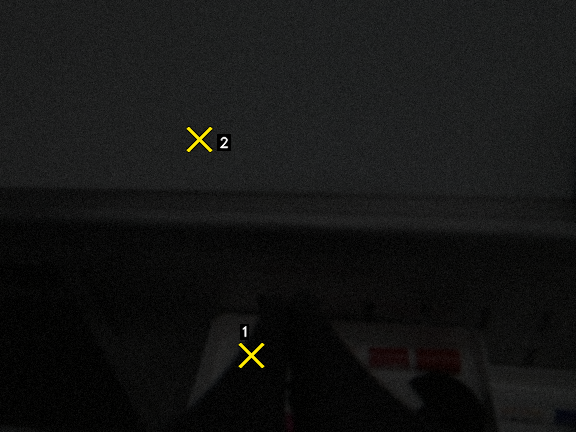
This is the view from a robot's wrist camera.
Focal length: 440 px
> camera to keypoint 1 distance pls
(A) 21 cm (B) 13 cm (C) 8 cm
(C)
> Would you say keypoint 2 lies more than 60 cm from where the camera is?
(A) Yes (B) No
(B)
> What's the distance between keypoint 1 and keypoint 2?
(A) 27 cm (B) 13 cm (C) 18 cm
(C)
